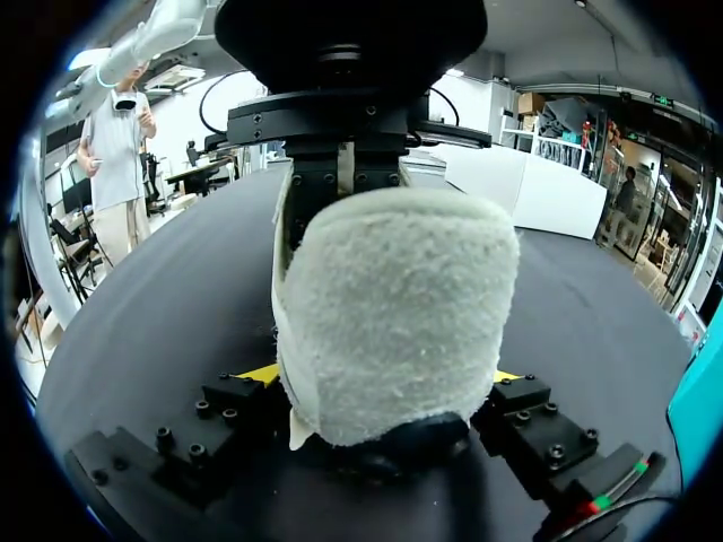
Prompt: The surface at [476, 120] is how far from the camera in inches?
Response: 140.5 in.

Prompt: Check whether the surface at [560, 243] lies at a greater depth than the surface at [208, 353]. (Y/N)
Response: Y.

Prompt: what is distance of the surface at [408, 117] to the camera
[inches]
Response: 3.6 in.

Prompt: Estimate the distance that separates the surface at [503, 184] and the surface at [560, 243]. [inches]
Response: 6.4 in.

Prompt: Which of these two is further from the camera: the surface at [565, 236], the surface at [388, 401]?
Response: The surface at [565, 236].

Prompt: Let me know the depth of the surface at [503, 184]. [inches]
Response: 15.2 in.

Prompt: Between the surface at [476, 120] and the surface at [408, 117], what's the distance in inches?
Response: 194.9 in.

